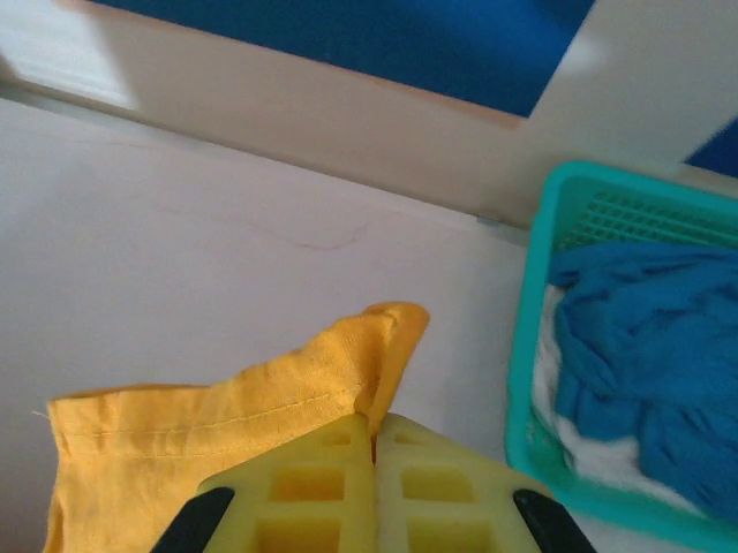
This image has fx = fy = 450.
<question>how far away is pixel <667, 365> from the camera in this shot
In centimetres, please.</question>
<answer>Pixel <667, 365> sits about 34.2 centimetres away.</answer>
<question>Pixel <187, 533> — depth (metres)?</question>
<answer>0.054 metres.</answer>
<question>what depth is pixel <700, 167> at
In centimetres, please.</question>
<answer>Its depth is about 34.4 centimetres.</answer>
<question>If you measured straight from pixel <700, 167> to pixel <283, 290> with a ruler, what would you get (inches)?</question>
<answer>approx 14.0 inches</answer>
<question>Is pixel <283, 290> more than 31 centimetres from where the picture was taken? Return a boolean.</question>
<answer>true</answer>
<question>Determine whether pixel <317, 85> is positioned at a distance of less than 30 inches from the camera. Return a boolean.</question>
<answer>true</answer>
